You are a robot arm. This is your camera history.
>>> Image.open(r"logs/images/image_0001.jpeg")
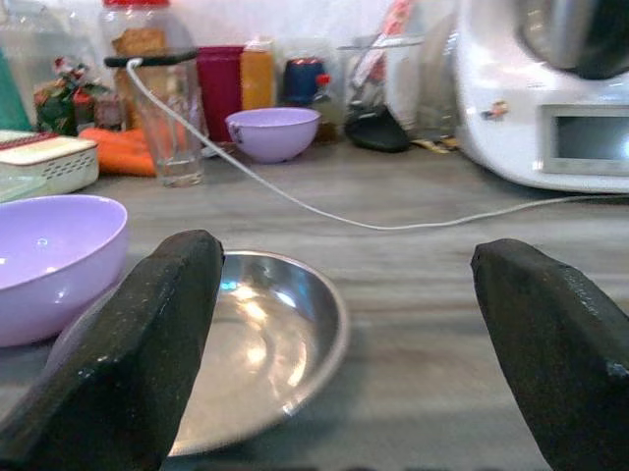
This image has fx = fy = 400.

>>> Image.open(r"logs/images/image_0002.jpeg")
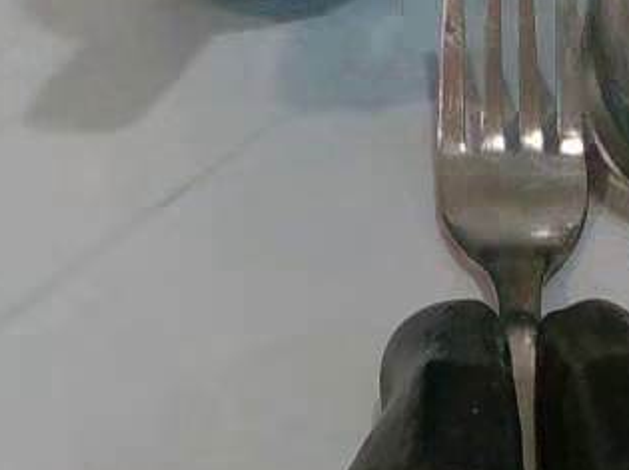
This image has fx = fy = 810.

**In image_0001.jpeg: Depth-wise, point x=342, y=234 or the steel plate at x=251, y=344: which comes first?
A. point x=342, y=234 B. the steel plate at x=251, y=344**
B

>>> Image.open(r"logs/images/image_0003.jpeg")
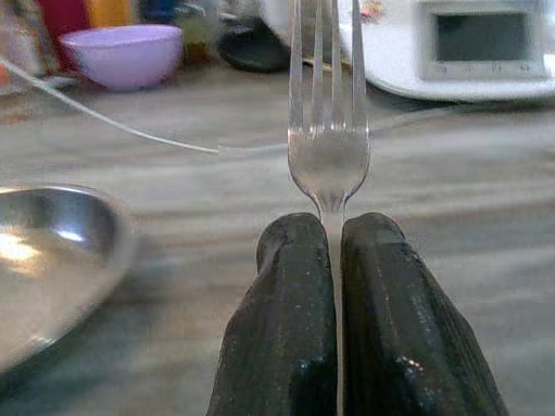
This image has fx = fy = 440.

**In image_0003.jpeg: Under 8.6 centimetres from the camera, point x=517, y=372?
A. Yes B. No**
B

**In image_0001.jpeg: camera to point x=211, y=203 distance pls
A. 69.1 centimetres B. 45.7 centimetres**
B

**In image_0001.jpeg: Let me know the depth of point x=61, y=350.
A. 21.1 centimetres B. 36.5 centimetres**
A

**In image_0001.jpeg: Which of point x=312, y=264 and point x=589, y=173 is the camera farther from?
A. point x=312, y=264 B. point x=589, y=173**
B

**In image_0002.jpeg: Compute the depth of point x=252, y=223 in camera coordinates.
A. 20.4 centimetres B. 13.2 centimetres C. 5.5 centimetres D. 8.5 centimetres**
B

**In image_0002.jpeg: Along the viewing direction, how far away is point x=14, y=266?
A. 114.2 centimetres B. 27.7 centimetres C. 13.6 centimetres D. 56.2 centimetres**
C

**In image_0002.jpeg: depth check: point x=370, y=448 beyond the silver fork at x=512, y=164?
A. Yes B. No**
B

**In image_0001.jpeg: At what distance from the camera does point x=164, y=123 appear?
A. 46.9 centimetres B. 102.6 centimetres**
A

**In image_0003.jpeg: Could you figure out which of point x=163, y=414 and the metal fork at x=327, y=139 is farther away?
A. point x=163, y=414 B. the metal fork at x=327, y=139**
A

